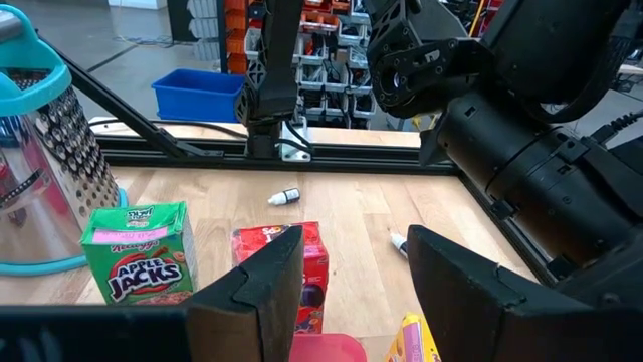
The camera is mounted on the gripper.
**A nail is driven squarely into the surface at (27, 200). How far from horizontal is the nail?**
0°.

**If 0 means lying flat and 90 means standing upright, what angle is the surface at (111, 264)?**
88°.

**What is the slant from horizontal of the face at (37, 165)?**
88°.

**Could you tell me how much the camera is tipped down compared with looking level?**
35°.

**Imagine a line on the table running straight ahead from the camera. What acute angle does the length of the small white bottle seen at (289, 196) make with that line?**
65°.

